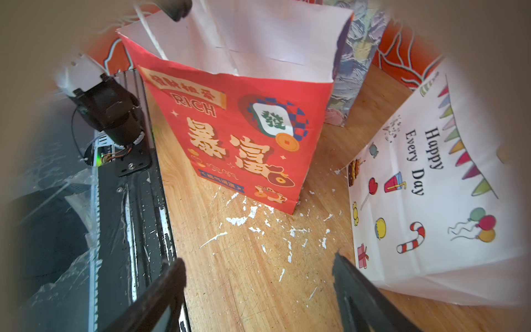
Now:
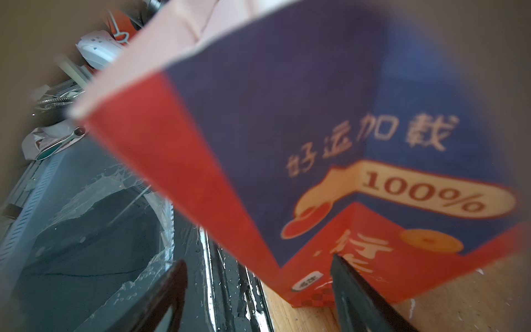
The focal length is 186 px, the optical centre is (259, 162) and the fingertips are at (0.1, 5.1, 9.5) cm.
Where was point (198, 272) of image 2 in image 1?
[123, 267]
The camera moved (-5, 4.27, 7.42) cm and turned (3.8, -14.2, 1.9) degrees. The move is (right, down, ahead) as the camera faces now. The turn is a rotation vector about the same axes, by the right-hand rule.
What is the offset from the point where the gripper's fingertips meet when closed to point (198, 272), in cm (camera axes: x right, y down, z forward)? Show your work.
Match in image 1: (123, 267)
Lens distortion: small
Corrected for the turn = (123, 267) rotated by (-3.8, 14.2, -1.9) degrees = (184, 272)
Disparity in x = 184 - 198 = -14 px
Pixels from centre = 184 - 259 = -75 px
Depth = (focal length * move right - pixels from centre * move ahead) / disparity = (186 * (-5) - (-75) * 7.42) / (-14) = (-930 - (-556.5)) / (-14) = -373.5 / (-14) = 26.7 cm
Right of the camera: about -8.9 cm
Down from the camera: about 14.8 cm
From the fingertips = (right, down, depth) - fingertips = (-8.9, 14.8, 26.7) - (0.1, 5.1, 9.5) = (-9.0, 9.7, 17.2) cm
Between the fingers? no
